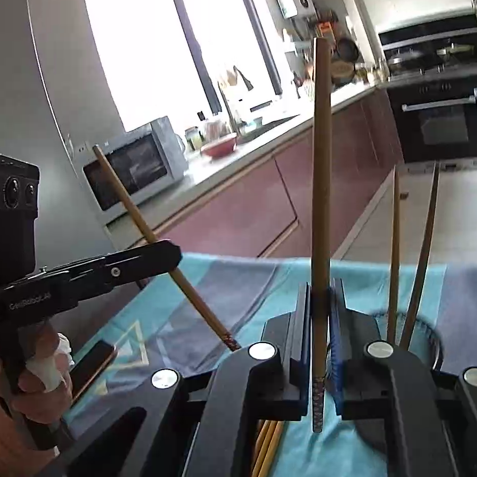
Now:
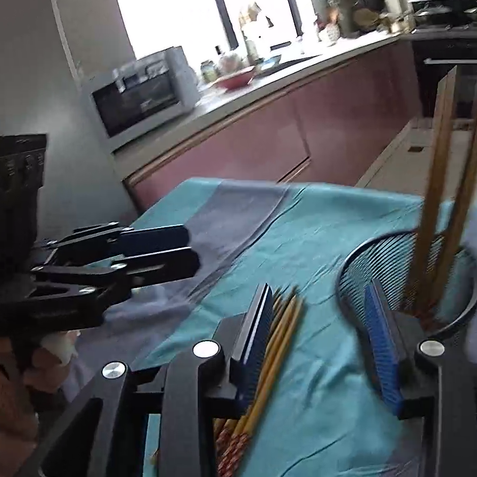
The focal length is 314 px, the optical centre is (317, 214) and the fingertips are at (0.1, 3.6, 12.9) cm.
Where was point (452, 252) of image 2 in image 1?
[412, 325]
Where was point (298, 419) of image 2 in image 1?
[301, 471]
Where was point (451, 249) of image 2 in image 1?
[410, 323]
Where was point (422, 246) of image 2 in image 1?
[390, 324]
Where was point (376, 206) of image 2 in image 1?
[357, 277]
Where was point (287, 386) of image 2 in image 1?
[291, 443]
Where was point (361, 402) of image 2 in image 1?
[354, 453]
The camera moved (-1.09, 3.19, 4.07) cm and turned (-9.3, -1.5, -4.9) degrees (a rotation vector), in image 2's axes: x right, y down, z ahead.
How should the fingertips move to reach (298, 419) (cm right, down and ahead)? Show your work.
Match in image 1: (301, 471)
Lens distortion: too large to triangulate
Estimated depth ≈ 19.9 cm
Right of the camera ≈ -1.4 cm
Down from the camera ≈ 15.4 cm
From the fingertips = (right, down, depth) - fingertips = (-1.4, 15.4, 19.9) - (0.1, 3.6, 12.9) = (-1.5, 11.8, 7.0) cm
Between the fingers? no
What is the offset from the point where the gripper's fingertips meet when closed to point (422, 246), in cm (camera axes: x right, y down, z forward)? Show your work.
Match in image 1: (390, 324)
Lens distortion: small
Without the rotation = (390, 324) rotated by (9.3, 1.5, 4.9) degrees = (388, 276)
Shift in x = 388 - 422 = -34 px
Pixels from centre = 388 - 317 = 71 px
Depth = (focal length · move right - pixels from centre · move ahead) / shift = (314 · (-1.09) - 71 · 4.07) / (-34) = (-342.26 - 288.97) / (-34) = -631.23 / (-34) = 18.6 cm
Right of the camera ≈ 6.5 cm
Down from the camera ≈ 2.0 cm
From the fingertips = (right, down, depth) - fingertips = (6.5, 2.0, 18.6) - (0.1, 3.6, 12.9) = (6.4, -1.6, 5.7) cm
Between the fingers? no
